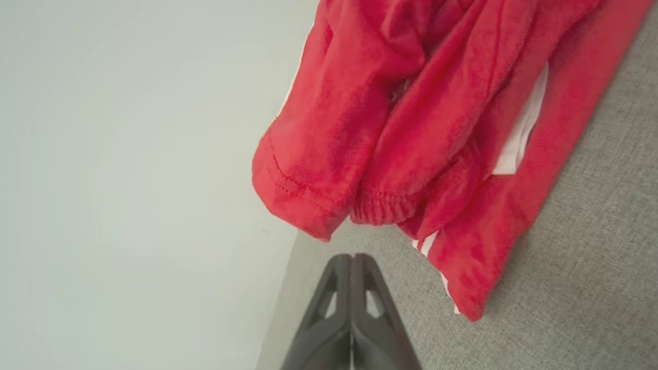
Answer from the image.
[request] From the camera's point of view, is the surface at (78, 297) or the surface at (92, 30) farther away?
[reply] surface at (78, 297)
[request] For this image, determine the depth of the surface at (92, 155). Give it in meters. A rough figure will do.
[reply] 0.53
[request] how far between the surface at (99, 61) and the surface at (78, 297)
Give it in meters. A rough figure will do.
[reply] 0.33
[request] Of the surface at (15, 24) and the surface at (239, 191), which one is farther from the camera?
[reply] surface at (239, 191)
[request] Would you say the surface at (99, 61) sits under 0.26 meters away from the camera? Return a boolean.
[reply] false
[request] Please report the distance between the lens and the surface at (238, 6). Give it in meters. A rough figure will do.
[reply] 0.51
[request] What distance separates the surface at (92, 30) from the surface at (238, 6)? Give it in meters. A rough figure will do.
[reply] 0.16
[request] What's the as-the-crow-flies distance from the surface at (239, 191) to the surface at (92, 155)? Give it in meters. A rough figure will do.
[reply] 0.18
